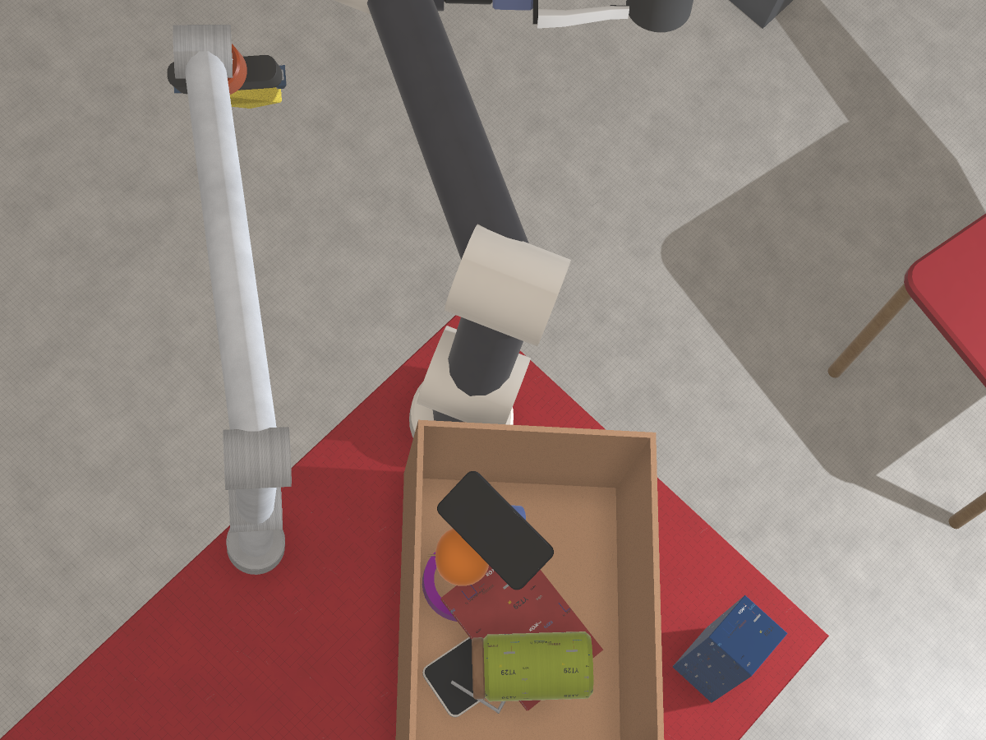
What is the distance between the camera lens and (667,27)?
215.9 cm

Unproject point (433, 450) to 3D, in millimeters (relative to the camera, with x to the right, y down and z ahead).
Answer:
(-77, 105, 2127)

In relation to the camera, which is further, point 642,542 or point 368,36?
point 368,36

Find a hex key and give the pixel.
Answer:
(480,700)

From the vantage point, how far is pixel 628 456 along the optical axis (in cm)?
214.1

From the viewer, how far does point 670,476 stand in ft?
10.535

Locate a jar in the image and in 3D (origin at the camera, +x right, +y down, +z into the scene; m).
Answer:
(532, 666), at (0.049, 0.367, 2.040)

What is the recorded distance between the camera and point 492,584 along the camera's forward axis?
214.2 centimetres

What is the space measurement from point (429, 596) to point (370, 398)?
0.295 m

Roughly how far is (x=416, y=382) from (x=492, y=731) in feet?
1.602

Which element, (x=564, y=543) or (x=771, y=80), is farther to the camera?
(x=771, y=80)

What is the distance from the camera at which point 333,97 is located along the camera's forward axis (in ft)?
11.197

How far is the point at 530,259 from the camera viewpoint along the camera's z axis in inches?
73.91

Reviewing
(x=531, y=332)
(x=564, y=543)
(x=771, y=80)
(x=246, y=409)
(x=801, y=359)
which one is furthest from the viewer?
(x=771, y=80)

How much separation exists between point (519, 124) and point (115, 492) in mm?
1128

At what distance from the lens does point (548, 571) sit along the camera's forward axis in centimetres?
221.5

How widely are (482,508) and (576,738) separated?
1.107 ft

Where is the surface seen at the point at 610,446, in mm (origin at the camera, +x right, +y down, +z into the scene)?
(149, 97, 2101)

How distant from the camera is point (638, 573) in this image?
2.096 metres
